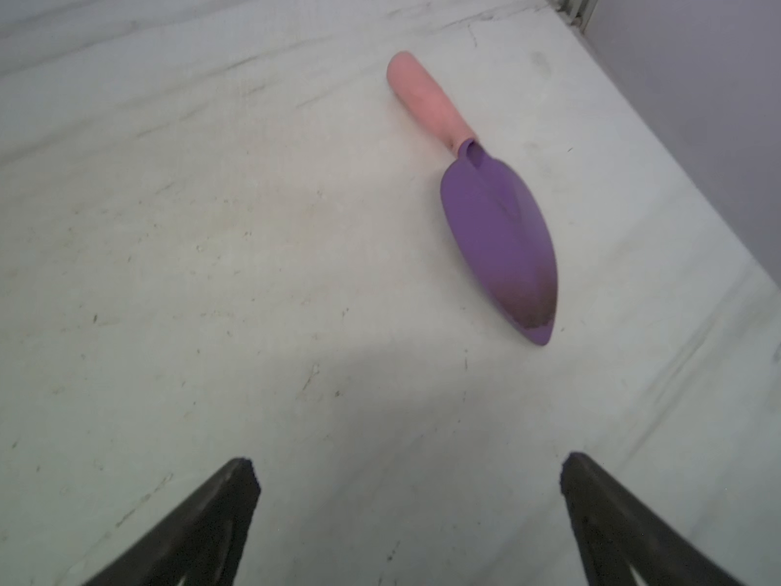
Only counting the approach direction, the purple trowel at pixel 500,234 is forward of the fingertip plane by 10.6 centimeters.
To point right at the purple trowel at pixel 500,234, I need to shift 4.9 centimeters right and 3.3 centimeters up.
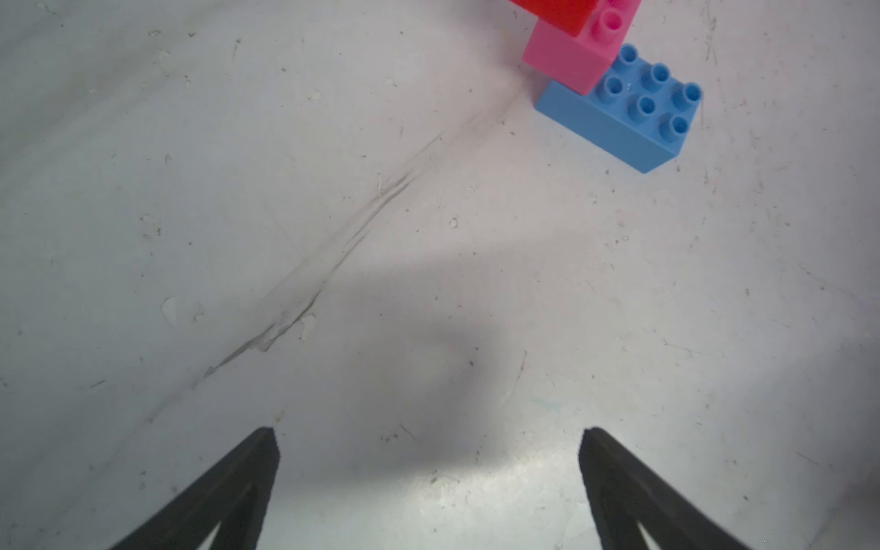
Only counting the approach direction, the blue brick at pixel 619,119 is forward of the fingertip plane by 8.4 centimeters.
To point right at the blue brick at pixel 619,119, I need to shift 8.1 centimeters right and 8.2 centimeters up.
